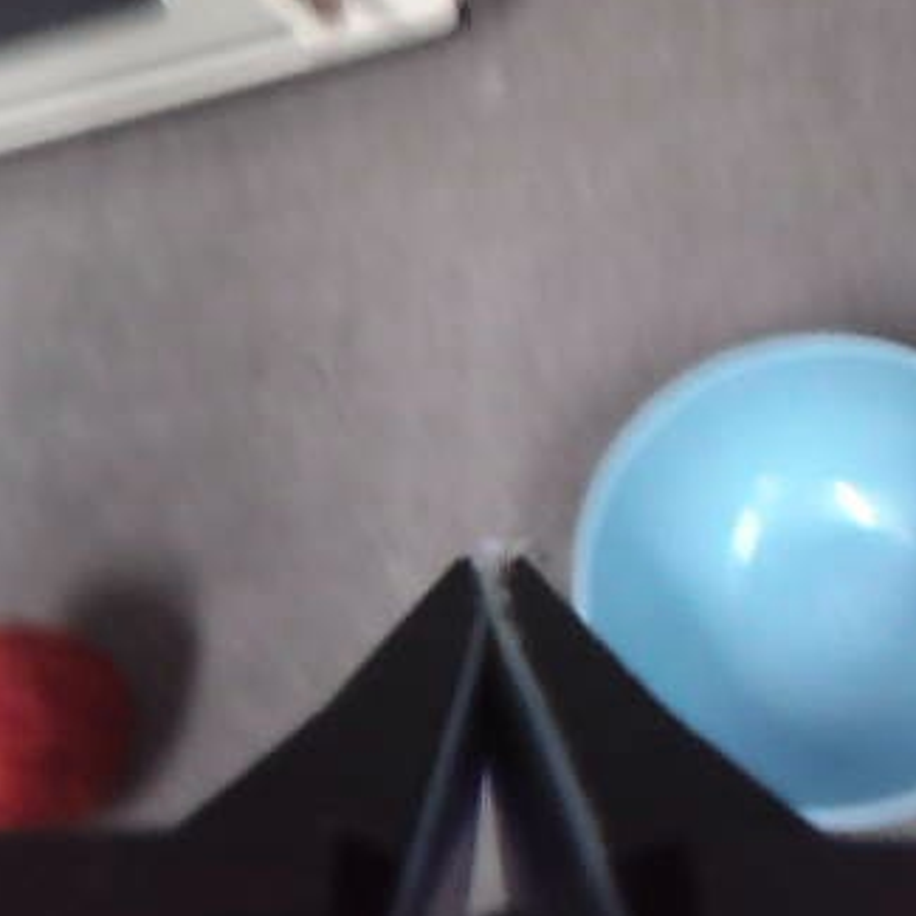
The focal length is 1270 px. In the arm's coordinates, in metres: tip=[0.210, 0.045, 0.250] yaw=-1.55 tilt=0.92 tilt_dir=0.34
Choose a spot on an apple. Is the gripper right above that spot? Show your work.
Apple: at (1, 720)
Where the gripper would land: (837, 854)
Gap right in the picture ≈ -0.233 m
Gap up in the picture ≈ 0.039 m
Picture right, in the arm's axes = (cos(yaw), sin(yaw)) = (cos(-1.55), sin(-1.55)) = (0.021, -1.000)
Picture up, in the arm's axes = (-sin(yaw), cos(yaw)) = (1.000, 0.021)
Move = gap right * picture right + gap up * picture up = -0.233 * (0.021, -1.000) + 0.039 * (1.000, 0.021) = (0.034, 0.234) m
Target = tip + move = (0.210, 0.045) + (0.034, 0.234) = (0.244, 0.279) m
Distance to move = sqrt(0.034^2 + 0.234^2) = 0.236 m
Lined up (within 0.02 m)? 0.236 >= 0.02, so no
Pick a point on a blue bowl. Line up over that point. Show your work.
Blue bowl: at (827, 545)
Where the gripper would land: (837, 854)
Gap right in the picture ≈ 0.010 m
Gap up in the picture ≈ 0.078 m
Picture right, in the arm's axes = (cos(yaw), sin(yaw)) = (cos(-1.55), sin(-1.55)) = (0.021, -1.000)
Picture up, in the arm's axes = (-sin(yaw), cos(yaw)) = (1.000, 0.021)
Move = gap right * picture right + gap up * picture up = 0.010 * (0.021, -1.000) + 0.078 * (1.000, 0.021) = (0.078, -0.008) m
Target = tip + move = (0.210, 0.045) + (0.078, -0.008) = (0.288, 0.037) m
Distance to move = sqrt(0.078^2 + (-0.008)^2) = 0.078 m
Lined up already (within 0.02 m)? 0.078 >= 0.02, so no
